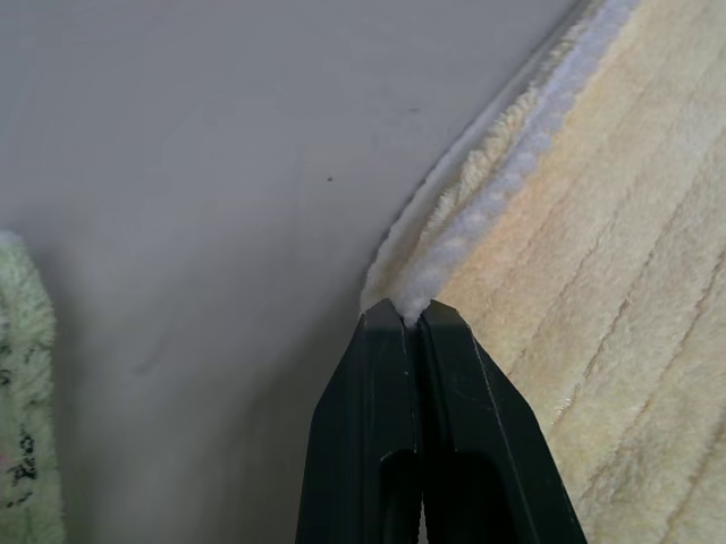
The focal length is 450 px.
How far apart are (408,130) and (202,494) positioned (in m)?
0.134

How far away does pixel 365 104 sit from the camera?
174mm

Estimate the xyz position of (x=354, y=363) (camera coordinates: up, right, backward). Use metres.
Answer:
(-0.014, -0.001, -0.070)

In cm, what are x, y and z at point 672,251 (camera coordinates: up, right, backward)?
(0.6, 8.1, -11.6)

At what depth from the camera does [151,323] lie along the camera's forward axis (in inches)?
5.73

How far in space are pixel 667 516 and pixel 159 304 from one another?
0.486 feet

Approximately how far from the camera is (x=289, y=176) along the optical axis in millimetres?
164

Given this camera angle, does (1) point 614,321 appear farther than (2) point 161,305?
No

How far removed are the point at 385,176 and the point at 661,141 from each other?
85mm

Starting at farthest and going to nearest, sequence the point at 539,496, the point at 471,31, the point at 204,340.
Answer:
the point at 471,31
the point at 204,340
the point at 539,496

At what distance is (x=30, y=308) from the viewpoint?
0.424 feet

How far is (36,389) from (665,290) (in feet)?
0.542

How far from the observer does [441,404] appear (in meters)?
0.064

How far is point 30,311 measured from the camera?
5.07 inches

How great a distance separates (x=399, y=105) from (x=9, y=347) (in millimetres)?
146

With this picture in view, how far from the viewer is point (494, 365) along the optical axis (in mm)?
72

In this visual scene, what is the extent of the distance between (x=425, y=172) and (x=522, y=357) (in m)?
0.072

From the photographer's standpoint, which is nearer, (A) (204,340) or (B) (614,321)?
(B) (614,321)

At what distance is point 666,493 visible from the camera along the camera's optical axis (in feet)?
0.300

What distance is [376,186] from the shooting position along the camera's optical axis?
153 mm

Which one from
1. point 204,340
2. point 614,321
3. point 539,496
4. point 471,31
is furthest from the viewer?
point 471,31

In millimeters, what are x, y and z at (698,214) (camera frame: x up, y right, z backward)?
(16, 91, -120)

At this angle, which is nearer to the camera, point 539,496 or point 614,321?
point 539,496
